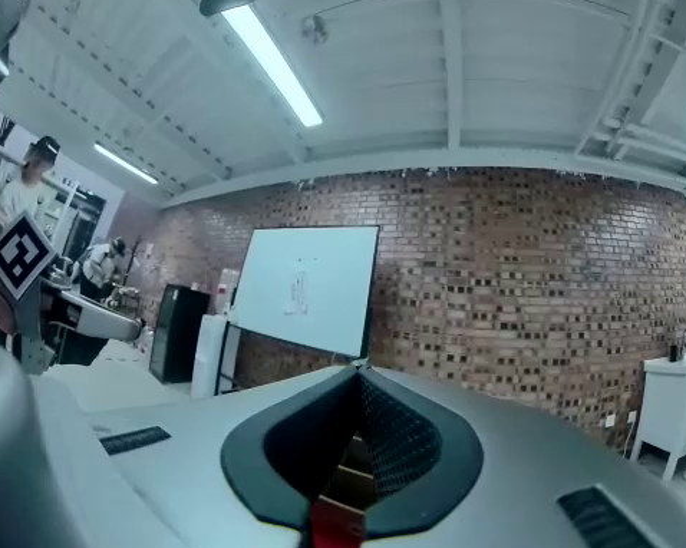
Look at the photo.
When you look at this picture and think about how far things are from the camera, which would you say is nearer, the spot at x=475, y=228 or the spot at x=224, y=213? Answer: The spot at x=475, y=228
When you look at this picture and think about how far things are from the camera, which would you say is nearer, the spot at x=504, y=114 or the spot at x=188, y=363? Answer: The spot at x=504, y=114
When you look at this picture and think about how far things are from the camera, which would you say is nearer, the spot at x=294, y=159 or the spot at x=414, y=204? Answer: The spot at x=414, y=204
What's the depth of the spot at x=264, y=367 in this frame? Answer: About 7.4 ft
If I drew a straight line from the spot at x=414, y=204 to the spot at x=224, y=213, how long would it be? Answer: About 9.7 ft
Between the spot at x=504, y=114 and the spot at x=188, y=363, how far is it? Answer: About 16.3 ft
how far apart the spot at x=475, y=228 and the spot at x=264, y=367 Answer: About 8.5 ft
